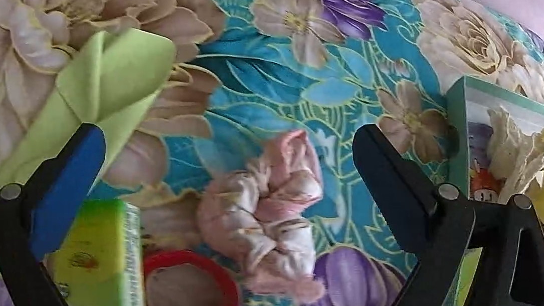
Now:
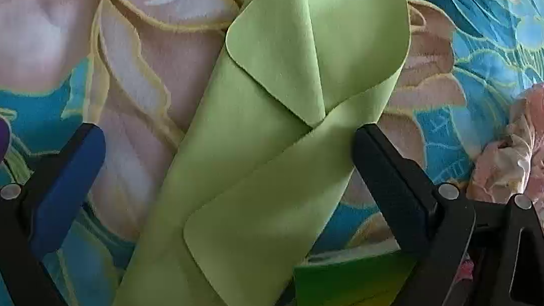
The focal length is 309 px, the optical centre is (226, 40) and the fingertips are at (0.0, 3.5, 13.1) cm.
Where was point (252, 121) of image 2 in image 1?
[61, 122]
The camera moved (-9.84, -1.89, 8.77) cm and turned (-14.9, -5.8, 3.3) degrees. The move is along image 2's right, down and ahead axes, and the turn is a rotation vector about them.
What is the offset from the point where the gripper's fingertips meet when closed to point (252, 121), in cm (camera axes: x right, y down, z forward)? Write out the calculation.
Same point in image 1: (61, 122)
Lens distortion: too large to triangulate
Estimated depth ≈ 11.0 cm
Right of the camera = (x - centre x) · depth / focal length = (252 - 226) · 11.0 / 309 = 0.9 cm
Down from the camera = (y - centre y) · depth / focal length = (121 - 40) · 11.0 / 309 = 2.9 cm
Offset = (right, down, depth) - fingertips = (0.9, 2.9, 11.0) - (0.0, 3.5, 13.1) = (0.9, -0.6, -2.1) cm
If I closed now, would that point be between the fingertips? maybe
